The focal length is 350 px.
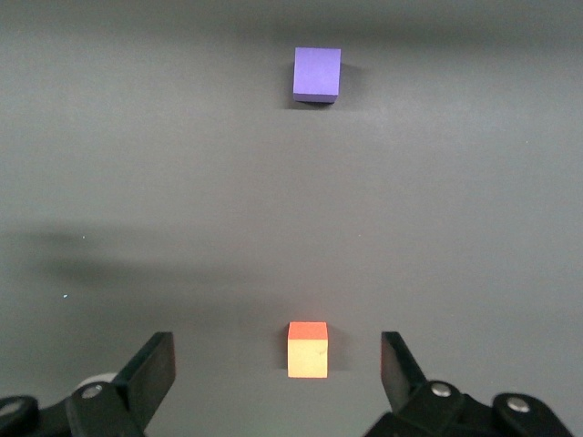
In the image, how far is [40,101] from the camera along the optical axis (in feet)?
1.812

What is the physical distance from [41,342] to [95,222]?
0.245 meters

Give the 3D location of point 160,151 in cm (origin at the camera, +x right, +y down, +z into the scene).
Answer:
(-21.0, -10.8, 55.6)

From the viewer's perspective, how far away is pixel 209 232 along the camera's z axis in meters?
0.572

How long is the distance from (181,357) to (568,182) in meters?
0.687

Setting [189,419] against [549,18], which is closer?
[549,18]

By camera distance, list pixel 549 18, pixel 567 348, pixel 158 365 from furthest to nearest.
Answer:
pixel 567 348
pixel 549 18
pixel 158 365

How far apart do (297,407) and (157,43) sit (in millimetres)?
639

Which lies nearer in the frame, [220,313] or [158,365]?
[158,365]

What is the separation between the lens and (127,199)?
0.570 meters

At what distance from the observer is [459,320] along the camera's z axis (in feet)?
1.890

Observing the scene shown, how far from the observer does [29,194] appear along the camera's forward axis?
1.889 feet

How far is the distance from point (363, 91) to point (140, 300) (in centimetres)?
49.6

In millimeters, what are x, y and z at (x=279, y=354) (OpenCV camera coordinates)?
(-25, 229, 599)

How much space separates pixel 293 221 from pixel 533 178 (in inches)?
14.79

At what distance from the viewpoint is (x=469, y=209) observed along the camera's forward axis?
549 mm

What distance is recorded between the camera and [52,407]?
10.7 centimetres

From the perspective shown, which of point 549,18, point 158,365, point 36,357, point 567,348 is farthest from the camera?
point 36,357

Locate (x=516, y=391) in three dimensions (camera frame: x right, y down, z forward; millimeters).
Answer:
(376, 290, 590)

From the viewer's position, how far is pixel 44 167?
56.8 centimetres

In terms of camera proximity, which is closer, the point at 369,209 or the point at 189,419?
the point at 369,209

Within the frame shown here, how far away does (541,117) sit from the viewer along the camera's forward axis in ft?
1.720

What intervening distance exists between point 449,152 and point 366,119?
0.449 feet
